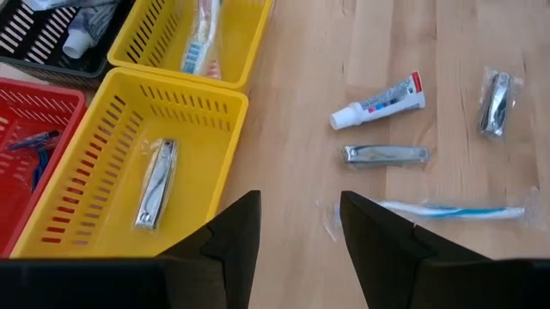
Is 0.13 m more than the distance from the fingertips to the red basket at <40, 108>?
No.

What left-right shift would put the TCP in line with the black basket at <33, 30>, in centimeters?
Maybe 24.0 cm to the left.

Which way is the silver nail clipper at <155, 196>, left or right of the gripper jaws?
That's left.

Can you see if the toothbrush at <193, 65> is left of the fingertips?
Yes.

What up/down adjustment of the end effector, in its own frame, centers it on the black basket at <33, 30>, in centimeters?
The gripper's vertical error to the black basket at <33, 30>, expressed in its own frame, is 7.9 cm up.

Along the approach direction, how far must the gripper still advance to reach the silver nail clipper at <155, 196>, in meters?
0.104 m ahead.

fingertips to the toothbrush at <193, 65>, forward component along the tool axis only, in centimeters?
That'd be 15.8 cm.

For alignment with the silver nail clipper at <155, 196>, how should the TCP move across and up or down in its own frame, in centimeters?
You'd move 10.9 cm to the left and 5.2 cm down.

